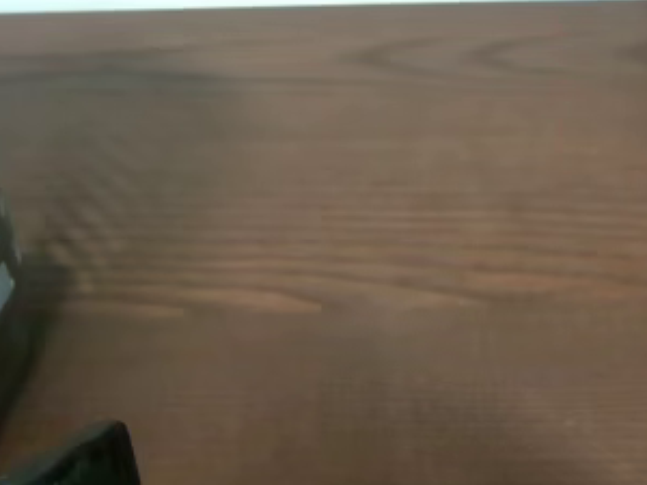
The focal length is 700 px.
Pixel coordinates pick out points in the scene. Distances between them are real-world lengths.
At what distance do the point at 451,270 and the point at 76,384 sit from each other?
0.162 m

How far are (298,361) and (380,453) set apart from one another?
0.185 ft

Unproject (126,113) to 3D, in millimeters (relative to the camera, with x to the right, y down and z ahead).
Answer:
(-120, -82, 469)

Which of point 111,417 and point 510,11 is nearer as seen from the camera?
point 111,417

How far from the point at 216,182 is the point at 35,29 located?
27.7 cm

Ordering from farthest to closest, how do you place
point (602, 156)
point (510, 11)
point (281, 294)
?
point (510, 11) > point (602, 156) > point (281, 294)

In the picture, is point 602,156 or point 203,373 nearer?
point 203,373

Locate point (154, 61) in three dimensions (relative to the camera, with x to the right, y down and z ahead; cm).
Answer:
(-11.6, -12.8, 52.0)

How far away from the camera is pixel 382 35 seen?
20.54 inches

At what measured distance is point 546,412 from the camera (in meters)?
0.259

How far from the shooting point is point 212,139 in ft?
1.426

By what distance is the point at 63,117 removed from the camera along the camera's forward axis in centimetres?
47.2

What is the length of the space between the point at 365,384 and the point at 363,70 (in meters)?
0.268

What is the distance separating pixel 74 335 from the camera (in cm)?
32.5

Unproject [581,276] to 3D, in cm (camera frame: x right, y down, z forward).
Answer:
(11.9, 1.6, 31.1)

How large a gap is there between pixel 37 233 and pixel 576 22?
15.66 inches

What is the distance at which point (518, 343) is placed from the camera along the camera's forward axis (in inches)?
11.27

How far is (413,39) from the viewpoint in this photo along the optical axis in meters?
0.514

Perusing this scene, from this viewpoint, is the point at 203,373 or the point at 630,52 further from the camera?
the point at 630,52

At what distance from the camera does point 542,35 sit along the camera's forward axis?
50.0 centimetres

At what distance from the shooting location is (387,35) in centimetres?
52.1

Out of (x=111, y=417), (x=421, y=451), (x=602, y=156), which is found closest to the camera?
(x=421, y=451)

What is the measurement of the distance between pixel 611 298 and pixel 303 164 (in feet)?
0.618
